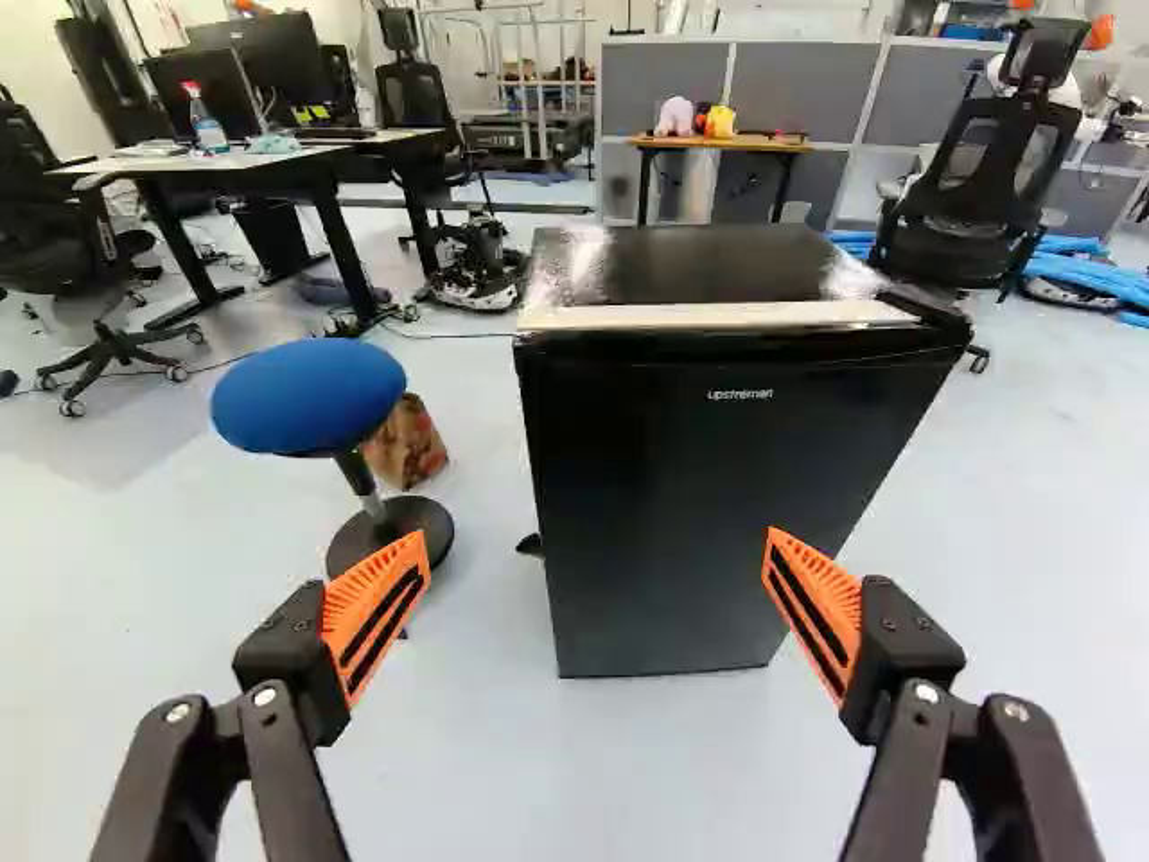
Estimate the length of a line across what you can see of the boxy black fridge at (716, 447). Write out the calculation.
Physical size ≈ 44.5 cm
Opposite edges: (528, 454), (907, 441)
Size in pixels = √((907 − 528)² + (454 − 441)²) = 379 px
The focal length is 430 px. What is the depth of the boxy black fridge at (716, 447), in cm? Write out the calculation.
Distance = focal length × physical size / size in pixels = 430 × 44.5 / 379 = 50.5 cm
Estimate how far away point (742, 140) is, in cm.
245.7
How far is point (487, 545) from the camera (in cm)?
116.8
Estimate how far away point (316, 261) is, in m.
2.983
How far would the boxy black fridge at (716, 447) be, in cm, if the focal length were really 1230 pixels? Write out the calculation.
Distance = focal length × physical size / size in pixels = 1230 × 44.5 / 379 = 144.4 cm
